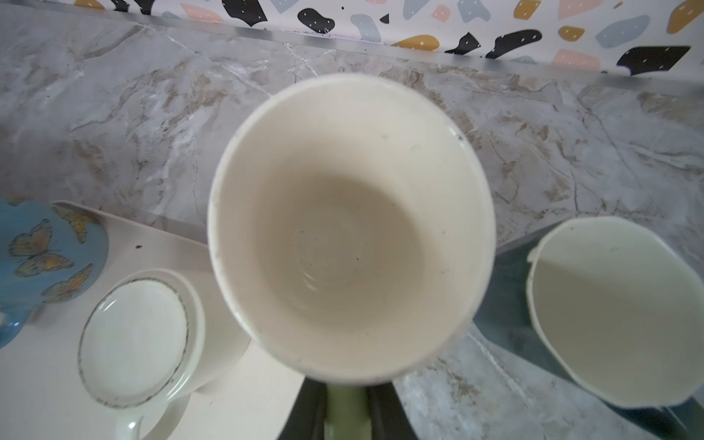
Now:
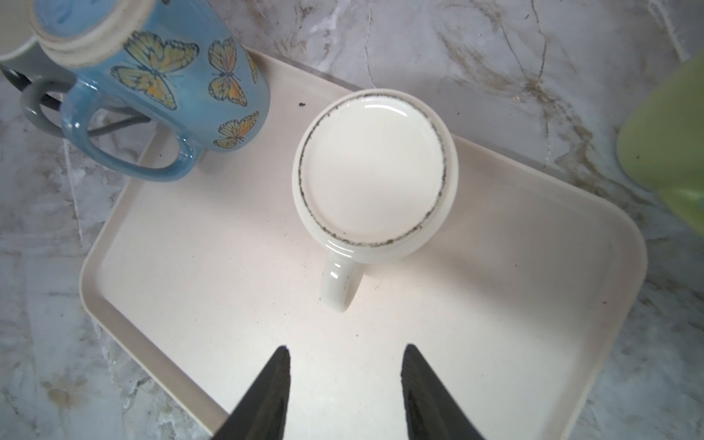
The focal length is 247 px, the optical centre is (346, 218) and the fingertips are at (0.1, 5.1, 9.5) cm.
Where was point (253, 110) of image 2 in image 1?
[84, 265]
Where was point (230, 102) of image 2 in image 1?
[49, 271]
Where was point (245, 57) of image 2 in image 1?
[68, 225]
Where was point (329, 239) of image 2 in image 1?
[103, 407]
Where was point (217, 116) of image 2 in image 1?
[36, 286]
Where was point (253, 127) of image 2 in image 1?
[89, 277]
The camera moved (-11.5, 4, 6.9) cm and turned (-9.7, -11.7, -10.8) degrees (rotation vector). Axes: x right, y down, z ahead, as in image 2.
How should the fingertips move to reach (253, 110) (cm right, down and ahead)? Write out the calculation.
Match in image 1: (84, 265)
Lens distortion: small
Corrected for the turn = (84, 265) rotated by (9.7, 11.7, 10.8) degrees = (173, 181)
Shift in x = 173 − 253 = -80 px
Pixels from centre = 173 − 346 = -173 px
Depth = (focal length × move right − pixels from centre × move ahead) ÷ shift = (247 × (-11.5) − (-173) × 6.9) ÷ (-80) = (-2840.5 − (-1193.7)) ÷ (-80) = -1646.8 ÷ (-80) = 20.6 cm
Right of the camera ≈ -7.8 cm
Down from the camera ≈ -8.4 cm
From the fingertips = (right, down, depth) − fingertips = (-7.8, -8.4, 20.6) − (0.1, 5.1, 9.5) = (-7.9, -13.5, 11.1) cm
Would closing now pinch that exact spot? no
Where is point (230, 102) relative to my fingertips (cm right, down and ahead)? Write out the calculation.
Match in image 1: (49, 271)
Lens distortion: small
Corrected for the turn = (49, 271) rotated by (9.7, 11.7, 10.8) degrees = (150, 181)
Shift in x = 150 − 230 = -80 px
Pixels from centre = 150 − 346 = -196 px
Depth = (focal length × move right − pixels from centre × move ahead) ÷ shift = (247 × (-11.5) − (-196) × 6.9) ÷ (-80) = (-2840.5 − (-1352.4)) ÷ (-80) = -1488.1 ÷ (-80) = 18.6 cm
Right of the camera ≈ -8.8 cm
Down from the camera ≈ -8.2 cm
From the fingertips = (right, down, depth) − fingertips = (-8.8, -8.2, 18.6) − (0.1, 5.1, 9.5) = (-8.9, -13.3, 9.1) cm
Would closing now pinch that exact spot? no
